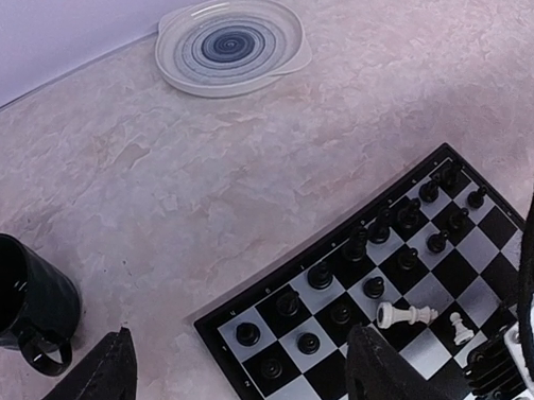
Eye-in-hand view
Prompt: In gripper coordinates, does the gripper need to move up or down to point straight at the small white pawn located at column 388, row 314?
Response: Down.

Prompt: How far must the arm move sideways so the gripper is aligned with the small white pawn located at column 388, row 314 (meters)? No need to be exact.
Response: 0.11 m right.

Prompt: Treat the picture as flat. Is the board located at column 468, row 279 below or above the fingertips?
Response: Above.

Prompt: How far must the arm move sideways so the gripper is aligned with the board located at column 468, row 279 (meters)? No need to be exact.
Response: 0.19 m right.

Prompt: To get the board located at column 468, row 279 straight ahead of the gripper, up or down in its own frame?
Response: Down.

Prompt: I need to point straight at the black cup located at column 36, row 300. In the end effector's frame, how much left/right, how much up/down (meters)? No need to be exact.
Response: 0.14 m left, then 0.10 m down.

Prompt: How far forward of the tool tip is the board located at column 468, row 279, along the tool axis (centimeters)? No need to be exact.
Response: Around 12 cm.

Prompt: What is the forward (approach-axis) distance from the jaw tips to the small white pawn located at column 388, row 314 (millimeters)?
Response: Around 99 mm.

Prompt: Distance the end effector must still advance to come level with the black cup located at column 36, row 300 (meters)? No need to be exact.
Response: Around 0.10 m.

